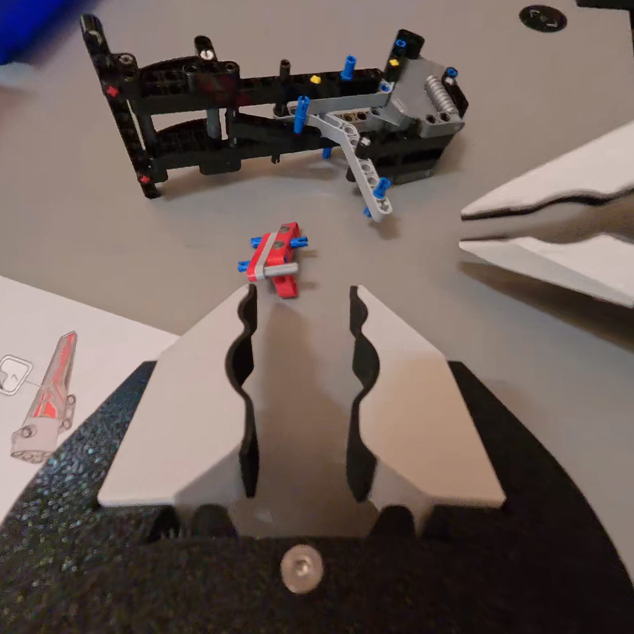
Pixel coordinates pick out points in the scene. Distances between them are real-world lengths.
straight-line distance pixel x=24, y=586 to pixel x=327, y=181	20.6 cm
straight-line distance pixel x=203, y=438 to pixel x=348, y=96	17.8 cm
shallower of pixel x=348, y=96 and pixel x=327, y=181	pixel x=348, y=96
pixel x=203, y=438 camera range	7.2 cm
